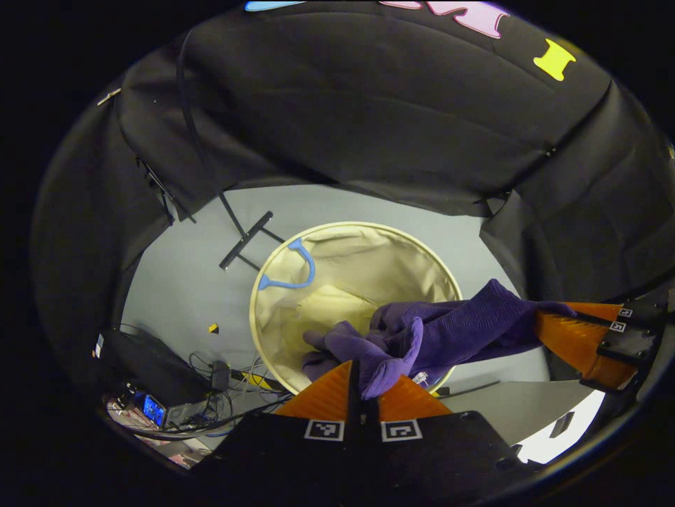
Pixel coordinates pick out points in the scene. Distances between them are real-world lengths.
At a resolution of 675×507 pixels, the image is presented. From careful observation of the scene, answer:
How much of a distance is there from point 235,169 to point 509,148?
41.80 inches

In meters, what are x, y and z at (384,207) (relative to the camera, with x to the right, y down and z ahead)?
(0.209, -0.235, 0.969)

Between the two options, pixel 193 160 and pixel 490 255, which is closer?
pixel 193 160

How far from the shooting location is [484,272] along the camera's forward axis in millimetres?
916

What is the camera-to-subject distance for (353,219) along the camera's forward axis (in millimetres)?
932

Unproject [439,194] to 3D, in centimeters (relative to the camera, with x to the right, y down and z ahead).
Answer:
(44.4, -30.0, 89.3)

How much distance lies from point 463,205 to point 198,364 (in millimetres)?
1407

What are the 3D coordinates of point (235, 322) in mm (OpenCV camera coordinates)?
(-375, 277, 717)

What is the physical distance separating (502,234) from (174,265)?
1576 millimetres

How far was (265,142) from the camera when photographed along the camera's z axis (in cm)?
66.1

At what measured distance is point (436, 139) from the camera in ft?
2.00

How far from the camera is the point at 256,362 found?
2.109ft

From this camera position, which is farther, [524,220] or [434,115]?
[524,220]

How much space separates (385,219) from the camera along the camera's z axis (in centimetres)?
94.9

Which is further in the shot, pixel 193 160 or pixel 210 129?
pixel 193 160

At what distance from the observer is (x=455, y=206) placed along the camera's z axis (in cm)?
96.7

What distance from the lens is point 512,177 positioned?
0.71 m

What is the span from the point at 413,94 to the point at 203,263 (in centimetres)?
99.5

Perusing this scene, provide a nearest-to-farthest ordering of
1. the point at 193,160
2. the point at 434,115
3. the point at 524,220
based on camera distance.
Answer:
the point at 434,115 → the point at 193,160 → the point at 524,220

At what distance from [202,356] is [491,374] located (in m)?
1.24

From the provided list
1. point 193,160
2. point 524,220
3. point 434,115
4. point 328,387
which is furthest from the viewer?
point 524,220

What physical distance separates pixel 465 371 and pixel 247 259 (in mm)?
1053

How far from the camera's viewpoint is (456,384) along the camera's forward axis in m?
0.70
